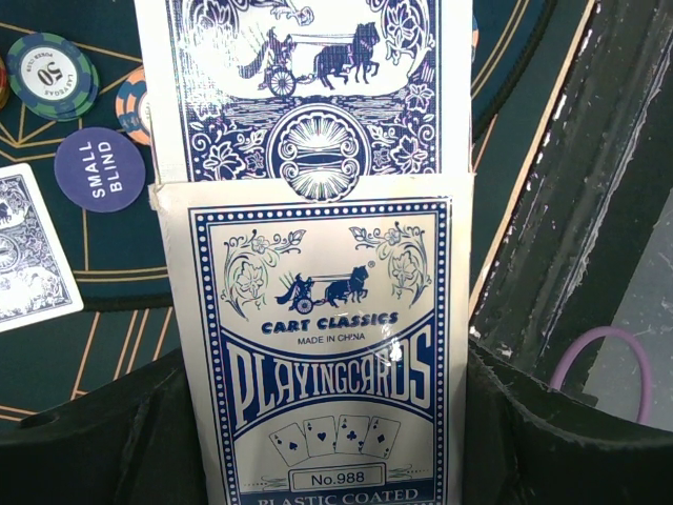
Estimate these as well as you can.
**Question:** Depth ordering question: the spot at pixel (592, 139) in front of the spot at pixel (277, 267) relative to the camera?
**Answer:** No.

**Question:** how far away is the spot at pixel (446, 268) from the spot at pixel (592, 139)
**Answer:** 28 centimeters.

**Question:** What's farther from the viewpoint: the spot at pixel (636, 47) or the spot at pixel (267, 123)?
**Answer:** The spot at pixel (636, 47).

